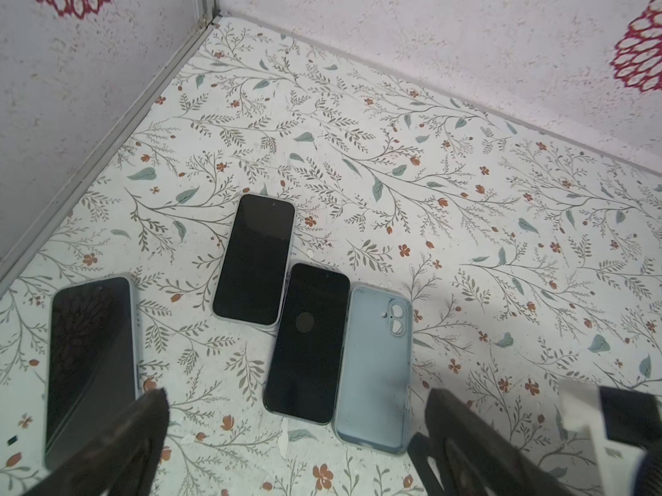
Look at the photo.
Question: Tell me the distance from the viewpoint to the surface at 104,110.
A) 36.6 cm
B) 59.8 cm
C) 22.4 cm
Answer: A

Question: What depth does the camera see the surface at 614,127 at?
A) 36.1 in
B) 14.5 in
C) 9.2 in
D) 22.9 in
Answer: D

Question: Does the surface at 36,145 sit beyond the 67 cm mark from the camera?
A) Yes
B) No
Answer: B

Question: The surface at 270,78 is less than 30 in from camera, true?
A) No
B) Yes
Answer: B

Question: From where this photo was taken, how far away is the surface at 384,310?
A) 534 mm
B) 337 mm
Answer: B

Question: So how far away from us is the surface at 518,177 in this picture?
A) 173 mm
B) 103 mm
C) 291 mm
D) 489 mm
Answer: D

